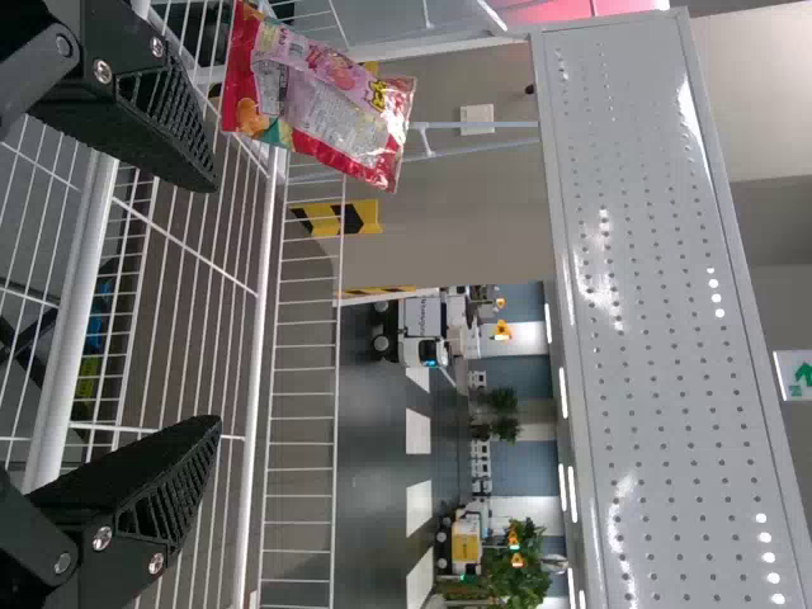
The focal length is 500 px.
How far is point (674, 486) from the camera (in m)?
0.465
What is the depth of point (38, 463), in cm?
30.1
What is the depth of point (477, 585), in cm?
732.3
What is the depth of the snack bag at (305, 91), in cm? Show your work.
Real size ≈ 21.5 cm
Edges: (228, 63), (407, 130)
Size in pixels = √((407 − 228)² + (130 − 63)²) = 191 px
Depth = focal length × real size / size in pixels = 500 × 21.5 / 191 = 56.3 cm
